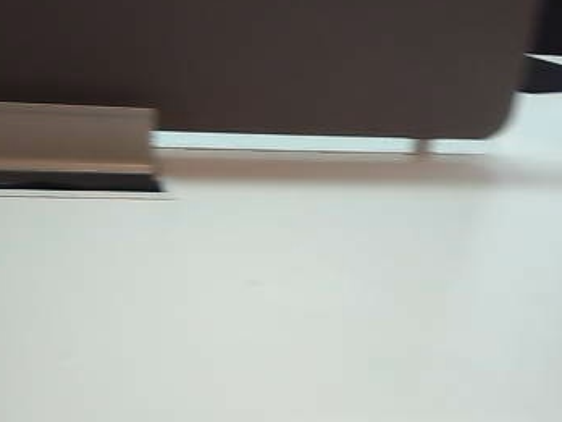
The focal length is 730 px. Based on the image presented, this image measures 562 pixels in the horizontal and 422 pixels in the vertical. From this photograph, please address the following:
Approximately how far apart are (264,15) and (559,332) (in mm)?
430

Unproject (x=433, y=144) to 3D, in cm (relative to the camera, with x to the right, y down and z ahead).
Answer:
(18.4, -7.9, 91.7)

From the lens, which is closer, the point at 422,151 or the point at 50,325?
the point at 50,325

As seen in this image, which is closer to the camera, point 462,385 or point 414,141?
point 462,385

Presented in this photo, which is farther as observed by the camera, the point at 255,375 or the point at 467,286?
the point at 467,286

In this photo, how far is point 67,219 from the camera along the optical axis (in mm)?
599

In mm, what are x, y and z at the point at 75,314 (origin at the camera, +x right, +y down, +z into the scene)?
(-132, 66, 459)

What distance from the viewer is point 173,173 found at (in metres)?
0.731

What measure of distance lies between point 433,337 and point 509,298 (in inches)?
3.83

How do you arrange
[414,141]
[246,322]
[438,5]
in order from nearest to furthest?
[246,322]
[438,5]
[414,141]

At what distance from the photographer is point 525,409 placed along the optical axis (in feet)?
1.371

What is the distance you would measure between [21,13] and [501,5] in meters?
0.493

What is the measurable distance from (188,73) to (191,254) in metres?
0.272

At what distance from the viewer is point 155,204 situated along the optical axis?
0.647m

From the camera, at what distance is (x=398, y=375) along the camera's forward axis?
0.436 m

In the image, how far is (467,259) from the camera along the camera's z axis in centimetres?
60.7

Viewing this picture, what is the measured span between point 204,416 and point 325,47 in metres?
0.508

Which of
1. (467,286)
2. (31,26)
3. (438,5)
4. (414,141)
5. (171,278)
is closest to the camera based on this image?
(171,278)

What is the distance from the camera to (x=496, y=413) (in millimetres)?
411

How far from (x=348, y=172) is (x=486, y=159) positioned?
0.192m

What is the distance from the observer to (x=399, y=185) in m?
0.770

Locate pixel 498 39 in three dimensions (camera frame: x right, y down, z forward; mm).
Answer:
(233, -183, 838)

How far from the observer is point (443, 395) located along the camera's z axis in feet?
1.381
